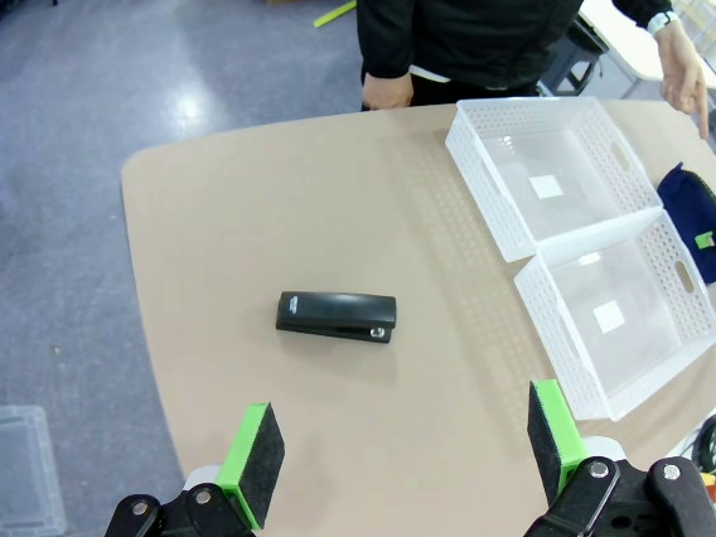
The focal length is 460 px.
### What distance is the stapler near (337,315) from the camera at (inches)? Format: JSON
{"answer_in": 16.8}

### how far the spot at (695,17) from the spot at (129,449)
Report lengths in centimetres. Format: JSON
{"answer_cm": 474.2}

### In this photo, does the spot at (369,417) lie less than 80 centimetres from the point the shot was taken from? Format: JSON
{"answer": true}

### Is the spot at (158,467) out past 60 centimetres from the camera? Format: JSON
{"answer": true}

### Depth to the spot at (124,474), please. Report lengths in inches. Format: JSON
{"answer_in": 42.8}

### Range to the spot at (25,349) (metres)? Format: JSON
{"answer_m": 1.151}

